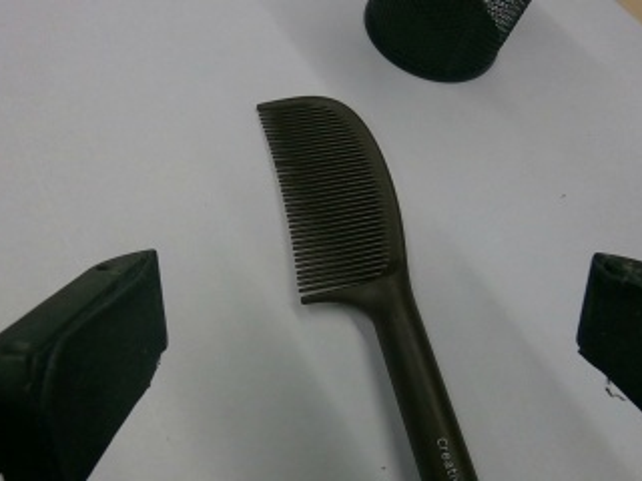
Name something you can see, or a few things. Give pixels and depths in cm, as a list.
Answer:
- comb [352, 201]: 19.3 cm

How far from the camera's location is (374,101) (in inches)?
9.07

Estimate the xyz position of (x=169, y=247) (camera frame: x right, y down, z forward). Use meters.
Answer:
(-0.062, 0.003, 0.180)

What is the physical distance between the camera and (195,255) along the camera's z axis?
0.593 ft

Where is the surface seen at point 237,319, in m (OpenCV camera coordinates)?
(-0.032, 0.031, 0.172)

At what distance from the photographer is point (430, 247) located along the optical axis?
0.650 ft

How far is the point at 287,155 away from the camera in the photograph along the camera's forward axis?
0.204 m

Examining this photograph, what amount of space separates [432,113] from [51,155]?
18.4cm

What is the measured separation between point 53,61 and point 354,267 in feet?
0.576

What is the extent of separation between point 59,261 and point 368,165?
0.134 meters

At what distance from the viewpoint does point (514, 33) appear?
0.271 meters

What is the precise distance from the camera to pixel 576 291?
0.200 meters

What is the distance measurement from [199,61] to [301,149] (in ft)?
0.246

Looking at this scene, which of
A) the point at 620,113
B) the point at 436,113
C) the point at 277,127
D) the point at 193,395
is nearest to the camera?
the point at 193,395

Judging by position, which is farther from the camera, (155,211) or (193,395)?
(155,211)

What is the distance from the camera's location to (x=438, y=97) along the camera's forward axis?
0.238 m

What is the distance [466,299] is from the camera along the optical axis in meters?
0.190

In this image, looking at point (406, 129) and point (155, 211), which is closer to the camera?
point (155, 211)
